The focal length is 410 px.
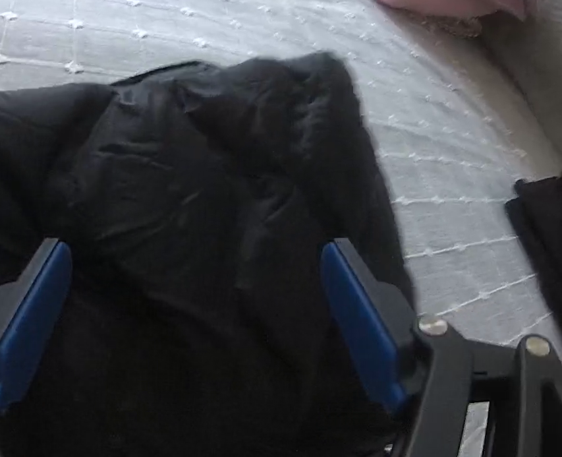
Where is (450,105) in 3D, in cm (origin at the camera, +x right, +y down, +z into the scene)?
(35.7, -23.0, 75.8)

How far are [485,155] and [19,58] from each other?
77.6cm

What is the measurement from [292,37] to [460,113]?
41.2 centimetres

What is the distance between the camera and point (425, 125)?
638 millimetres

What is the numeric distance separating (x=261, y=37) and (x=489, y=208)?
1.506 ft

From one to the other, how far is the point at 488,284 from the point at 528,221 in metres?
0.23

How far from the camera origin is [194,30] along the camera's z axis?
0.45 meters

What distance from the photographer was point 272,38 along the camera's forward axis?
536 millimetres

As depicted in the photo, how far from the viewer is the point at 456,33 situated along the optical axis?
111.2cm

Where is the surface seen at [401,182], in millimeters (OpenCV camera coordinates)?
(157, -54, 512)

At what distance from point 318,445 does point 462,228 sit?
1.383ft

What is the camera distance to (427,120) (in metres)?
0.65

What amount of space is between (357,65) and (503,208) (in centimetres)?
36.4

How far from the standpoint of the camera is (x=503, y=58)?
1.16m

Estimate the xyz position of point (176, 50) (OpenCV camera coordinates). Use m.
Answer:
(-0.113, -0.198, 0.414)

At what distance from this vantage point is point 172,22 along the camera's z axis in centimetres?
44.2

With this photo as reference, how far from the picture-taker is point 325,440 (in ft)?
0.70

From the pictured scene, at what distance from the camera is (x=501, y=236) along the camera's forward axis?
0.60 meters
